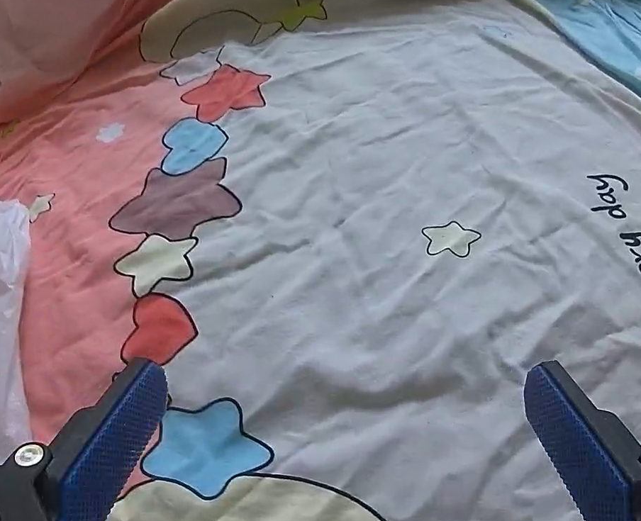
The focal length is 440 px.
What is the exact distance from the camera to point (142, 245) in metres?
0.27

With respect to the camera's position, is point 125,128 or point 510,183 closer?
point 510,183

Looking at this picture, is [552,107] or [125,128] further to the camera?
[125,128]

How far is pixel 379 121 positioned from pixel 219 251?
0.15 m

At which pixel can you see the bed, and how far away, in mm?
(398, 193), 270 mm

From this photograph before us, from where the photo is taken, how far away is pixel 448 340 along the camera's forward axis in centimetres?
21.2

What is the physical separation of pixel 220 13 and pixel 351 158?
0.888ft

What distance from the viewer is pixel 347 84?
13.35 inches

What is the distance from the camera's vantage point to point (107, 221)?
28.9cm

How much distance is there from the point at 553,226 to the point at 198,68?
1.124ft

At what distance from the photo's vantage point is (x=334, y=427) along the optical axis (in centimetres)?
20.0

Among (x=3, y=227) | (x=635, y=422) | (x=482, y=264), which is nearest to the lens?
(x=635, y=422)

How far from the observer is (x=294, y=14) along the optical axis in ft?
1.36

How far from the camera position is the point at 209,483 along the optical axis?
0.621ft

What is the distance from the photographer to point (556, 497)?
161mm

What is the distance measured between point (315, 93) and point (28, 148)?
0.29m

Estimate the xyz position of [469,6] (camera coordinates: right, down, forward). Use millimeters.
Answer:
(164, -282, 406)

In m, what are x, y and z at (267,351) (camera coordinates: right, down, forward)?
(-0.028, 0.047, 0.223)
